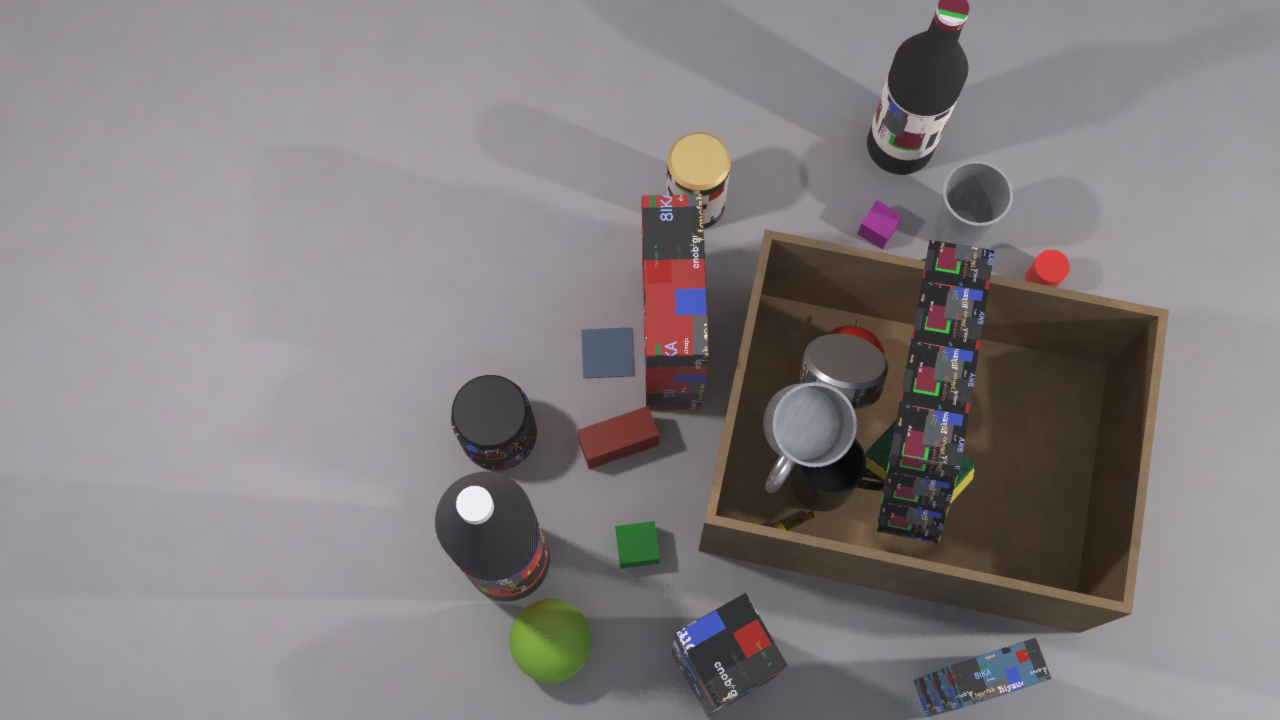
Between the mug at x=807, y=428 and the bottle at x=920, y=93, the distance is 1.2 feet.
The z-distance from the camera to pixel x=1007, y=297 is 4.8 feet.
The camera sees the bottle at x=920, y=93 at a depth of 4.8 feet.
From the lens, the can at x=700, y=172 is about 5.0 feet away.
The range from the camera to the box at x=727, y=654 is 4.3 feet.
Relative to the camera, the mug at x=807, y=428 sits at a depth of 4.7 feet.
